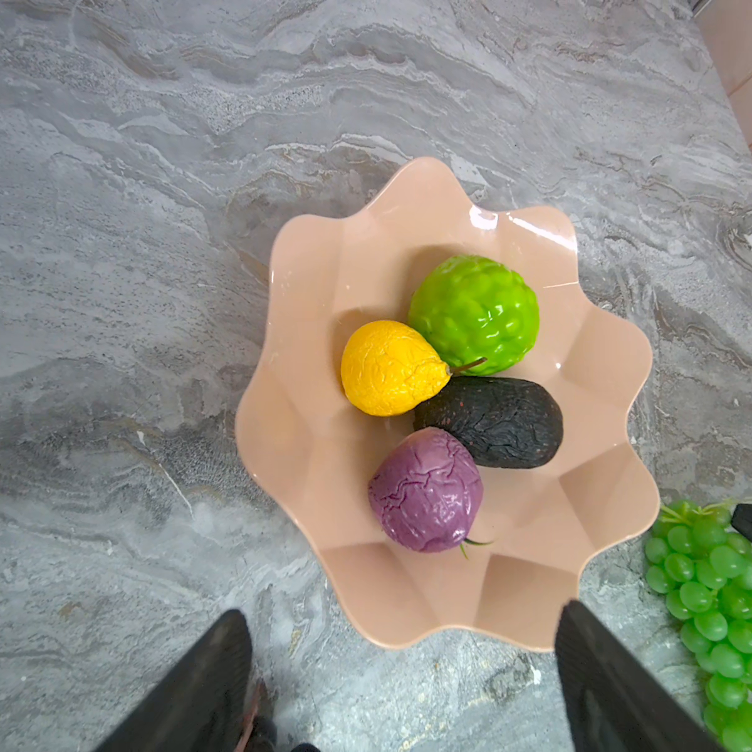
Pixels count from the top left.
If someone wants the gripper to back off from the bumpy green ball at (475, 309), which way, left or right, should they move it in the camera's view?
1. left 2. right
1

When the gripper slides sideways to push the bumpy green ball, which side of the gripper trails, right or left, from the camera's view?
1. left 2. right
1

